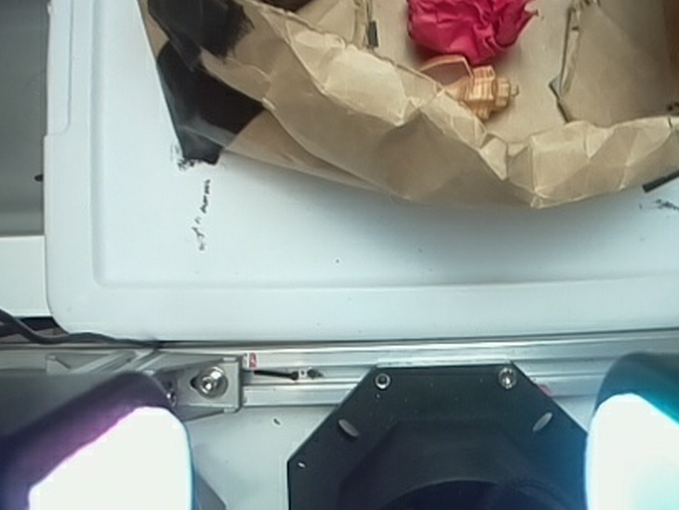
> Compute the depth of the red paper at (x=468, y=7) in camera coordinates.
24.1 centimeters
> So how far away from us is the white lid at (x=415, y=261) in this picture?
27.5 centimeters
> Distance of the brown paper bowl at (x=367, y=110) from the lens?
17.8 centimeters
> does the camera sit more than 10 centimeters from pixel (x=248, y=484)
yes
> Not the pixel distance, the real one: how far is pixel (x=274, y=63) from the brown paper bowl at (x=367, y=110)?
3.5 centimeters
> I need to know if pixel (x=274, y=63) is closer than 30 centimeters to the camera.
yes
